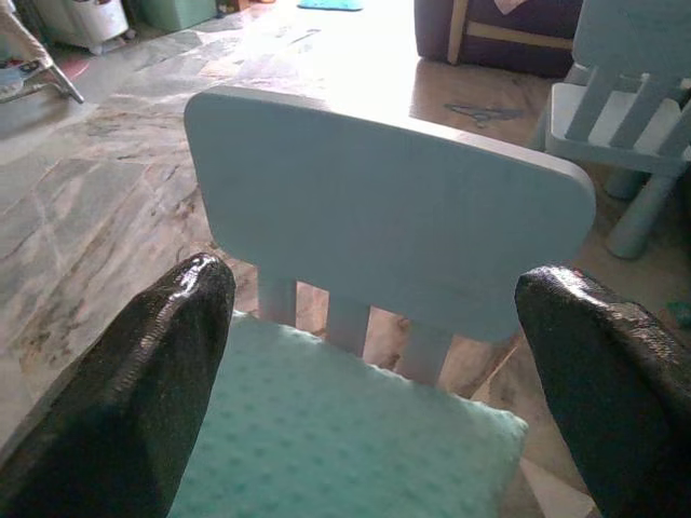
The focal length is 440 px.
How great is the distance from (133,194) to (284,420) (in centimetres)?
114.1

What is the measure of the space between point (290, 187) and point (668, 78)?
31.71 inches

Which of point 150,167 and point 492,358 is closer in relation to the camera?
point 492,358

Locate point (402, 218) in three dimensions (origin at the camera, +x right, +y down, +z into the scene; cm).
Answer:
(4.8, -3.1, 38.4)

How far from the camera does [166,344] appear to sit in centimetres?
6.8

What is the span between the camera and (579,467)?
80 mm

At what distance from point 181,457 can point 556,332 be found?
7.3cm

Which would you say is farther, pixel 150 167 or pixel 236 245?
pixel 150 167

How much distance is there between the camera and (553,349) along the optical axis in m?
0.09

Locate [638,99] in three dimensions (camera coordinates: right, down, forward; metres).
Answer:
(0.565, -0.301, 0.855)

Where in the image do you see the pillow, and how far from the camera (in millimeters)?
(346, 441), 353 millimeters

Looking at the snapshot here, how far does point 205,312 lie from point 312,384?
327 mm

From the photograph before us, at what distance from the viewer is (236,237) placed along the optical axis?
1.564 feet

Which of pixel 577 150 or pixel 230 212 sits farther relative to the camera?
pixel 577 150

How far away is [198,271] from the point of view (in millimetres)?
87

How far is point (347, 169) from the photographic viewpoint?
14.98 inches

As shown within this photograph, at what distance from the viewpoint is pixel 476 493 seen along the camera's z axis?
1.118 ft

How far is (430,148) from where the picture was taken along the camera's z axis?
0.34 meters
